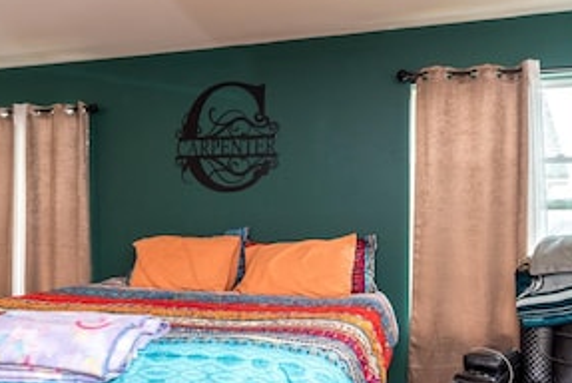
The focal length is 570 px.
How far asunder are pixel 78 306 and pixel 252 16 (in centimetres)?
194

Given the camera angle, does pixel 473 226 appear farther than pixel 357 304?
Yes

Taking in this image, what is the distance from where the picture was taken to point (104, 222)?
13.5 feet

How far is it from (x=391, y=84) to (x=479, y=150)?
0.68 metres

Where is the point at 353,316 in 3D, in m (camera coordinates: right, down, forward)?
(0.28, 0.54, 2.44)

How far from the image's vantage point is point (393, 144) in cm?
368

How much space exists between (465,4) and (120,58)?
2.37 metres

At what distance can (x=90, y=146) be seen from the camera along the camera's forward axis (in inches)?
164

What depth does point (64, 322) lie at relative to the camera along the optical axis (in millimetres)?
1914

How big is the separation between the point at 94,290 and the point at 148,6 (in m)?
1.63

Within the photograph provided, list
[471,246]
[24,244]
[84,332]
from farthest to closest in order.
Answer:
[24,244]
[471,246]
[84,332]

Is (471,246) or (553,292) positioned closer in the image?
(553,292)

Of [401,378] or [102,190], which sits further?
[102,190]

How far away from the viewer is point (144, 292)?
308cm

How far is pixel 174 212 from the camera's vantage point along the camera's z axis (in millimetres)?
4006

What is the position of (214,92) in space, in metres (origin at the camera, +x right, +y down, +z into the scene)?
(-0.51, -0.68, 4.00)

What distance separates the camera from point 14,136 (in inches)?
166

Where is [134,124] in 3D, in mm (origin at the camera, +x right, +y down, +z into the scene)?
(-1119, -478, 4128)

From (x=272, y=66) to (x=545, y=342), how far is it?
7.84ft

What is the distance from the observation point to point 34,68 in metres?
4.36

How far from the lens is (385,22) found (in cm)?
359

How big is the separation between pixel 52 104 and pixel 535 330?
357 centimetres

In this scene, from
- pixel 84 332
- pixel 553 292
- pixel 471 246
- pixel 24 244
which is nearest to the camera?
pixel 84 332
